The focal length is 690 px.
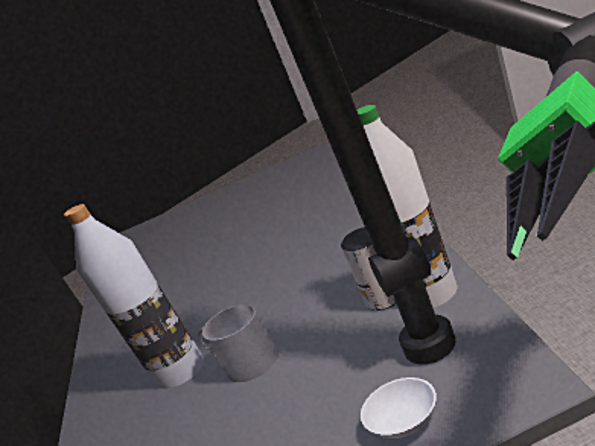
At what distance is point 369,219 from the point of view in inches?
33.65

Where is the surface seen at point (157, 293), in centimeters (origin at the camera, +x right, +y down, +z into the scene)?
(-21.2, 11.2, 109.9)

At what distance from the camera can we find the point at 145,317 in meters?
1.082

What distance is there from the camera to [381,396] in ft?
2.846

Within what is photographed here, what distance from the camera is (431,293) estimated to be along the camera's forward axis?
3.352ft

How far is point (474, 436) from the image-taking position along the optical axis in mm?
767

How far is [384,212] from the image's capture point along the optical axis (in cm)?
84.9

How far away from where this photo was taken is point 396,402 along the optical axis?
0.865m

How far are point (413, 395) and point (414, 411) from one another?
0.082 feet

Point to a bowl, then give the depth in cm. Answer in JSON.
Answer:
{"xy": [399, 408], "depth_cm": 85.7}

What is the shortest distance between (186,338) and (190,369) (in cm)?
5.0

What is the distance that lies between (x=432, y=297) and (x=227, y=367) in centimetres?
33.2

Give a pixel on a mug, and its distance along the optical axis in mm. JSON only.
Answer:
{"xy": [241, 347], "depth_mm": 1037}

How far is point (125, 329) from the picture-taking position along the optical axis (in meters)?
1.090

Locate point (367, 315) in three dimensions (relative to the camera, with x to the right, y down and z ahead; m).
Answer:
(0.111, 0.149, 1.087)

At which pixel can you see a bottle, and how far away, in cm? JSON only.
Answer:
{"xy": [133, 300], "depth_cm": 106.9}
